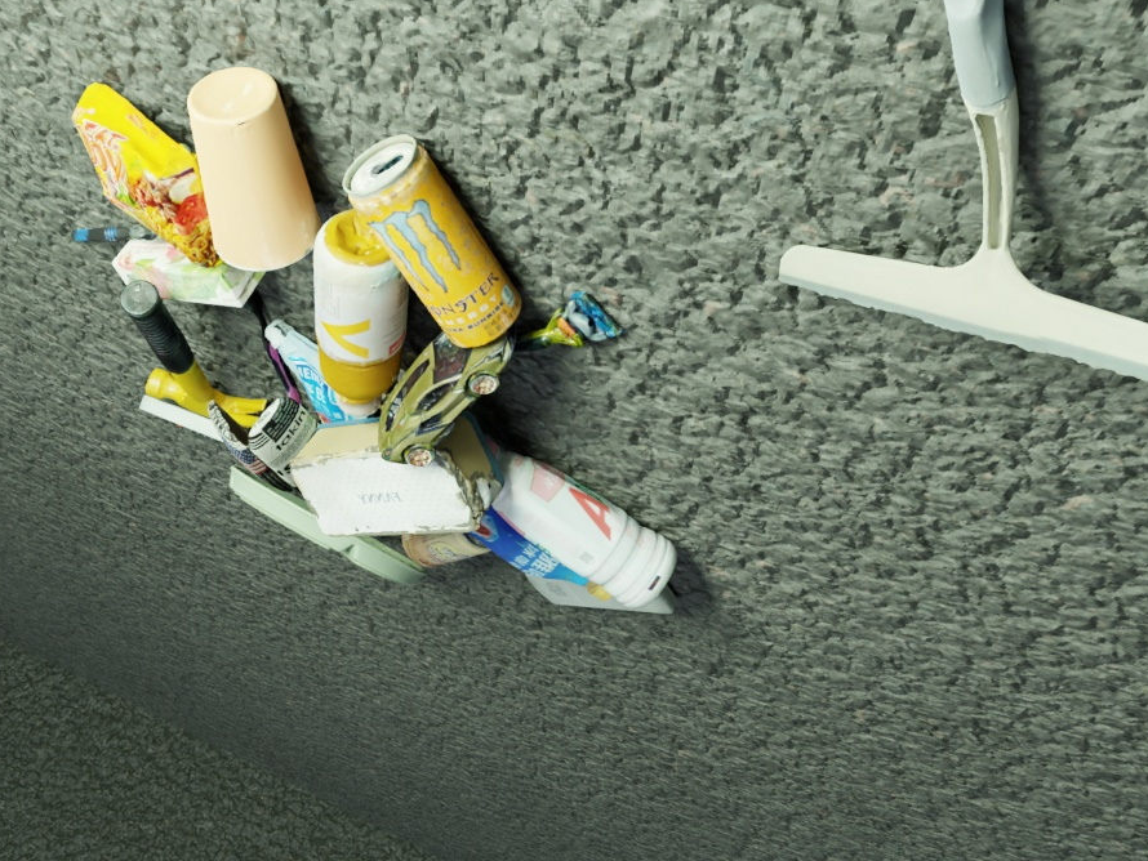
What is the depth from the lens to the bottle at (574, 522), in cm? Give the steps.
Opposite edges: (491, 503), (670, 611)
Physical size parallel to the image plane ~ 17.6 cm
Size in the image = sqrt((670 - 491)**2 + (611 - 503)**2) = 209 px
Focal length ~ 1180 px
Distance = focal length * physical size / size in the image = 1180 * 17.6 / 209 = 99.4 cm
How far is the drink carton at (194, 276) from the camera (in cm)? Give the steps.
Opposite edges: (117, 252), (248, 297)
Physical size parallel to the image plane ~ 11.2 cm
Size in the image = sqrt((248 - 117)**2 + (297 - 252)**2) = 139 px
Distance = focal length * physical size / size in the image = 1180 * 11.2 / 139 = 95.1 cm
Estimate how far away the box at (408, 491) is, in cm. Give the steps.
Opposite edges: (296, 487), (498, 477)
Physical size parallel to the image plane ~ 16.7 cm
Size in the image = sqrt((498 - 296)**2 + (487 - 477)**2) = 202 px
Distance = focal length * physical size / size in the image = 1180 * 16.7 / 202 = 97.6 cm
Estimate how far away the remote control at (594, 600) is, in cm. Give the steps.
Opposite edges: (532, 585), (672, 598)
Physical size parallel to the image plane ~ 13.5 cm
Size in the image = sqrt((672 - 532)**2 + (598 - 585)**2) = 141 px
Distance = focal length * physical size / size in the image = 1180 * 13.5 / 141 = 113.0 cm
